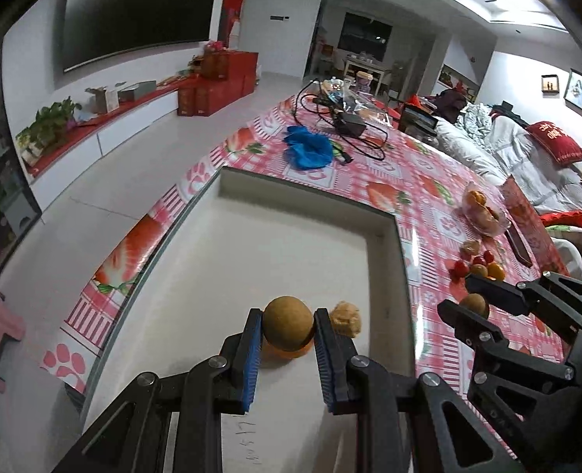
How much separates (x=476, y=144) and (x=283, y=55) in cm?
358.5

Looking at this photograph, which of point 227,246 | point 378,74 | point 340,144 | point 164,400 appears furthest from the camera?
point 378,74

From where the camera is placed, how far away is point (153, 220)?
0.651ft

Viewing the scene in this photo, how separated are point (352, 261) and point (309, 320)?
5.76 inches

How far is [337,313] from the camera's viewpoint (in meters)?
0.170

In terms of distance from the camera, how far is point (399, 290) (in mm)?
199

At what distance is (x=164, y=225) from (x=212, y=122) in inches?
72.43

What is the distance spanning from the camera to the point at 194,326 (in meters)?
0.163

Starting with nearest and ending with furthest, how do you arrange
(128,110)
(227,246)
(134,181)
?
(227,246), (134,181), (128,110)

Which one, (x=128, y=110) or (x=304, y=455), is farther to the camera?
(x=128, y=110)

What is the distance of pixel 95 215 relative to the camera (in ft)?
2.862

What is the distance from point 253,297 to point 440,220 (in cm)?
32.7

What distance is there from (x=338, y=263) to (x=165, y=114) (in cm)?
209.4

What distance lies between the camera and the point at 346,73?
13.986 feet

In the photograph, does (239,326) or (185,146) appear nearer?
(239,326)

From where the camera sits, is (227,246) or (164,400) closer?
(164,400)

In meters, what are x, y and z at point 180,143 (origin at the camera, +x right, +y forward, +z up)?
(-0.736, 1.411, 0.639)

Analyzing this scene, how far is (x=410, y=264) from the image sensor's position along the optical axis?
25.6 cm

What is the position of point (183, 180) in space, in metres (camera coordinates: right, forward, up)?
(-0.115, 0.236, 0.062)

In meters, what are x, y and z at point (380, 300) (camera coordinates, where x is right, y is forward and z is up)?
(0.086, 0.212, -0.060)

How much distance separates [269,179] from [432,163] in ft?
1.637

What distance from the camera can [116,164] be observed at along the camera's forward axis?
3.768 feet

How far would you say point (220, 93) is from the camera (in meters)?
1.877
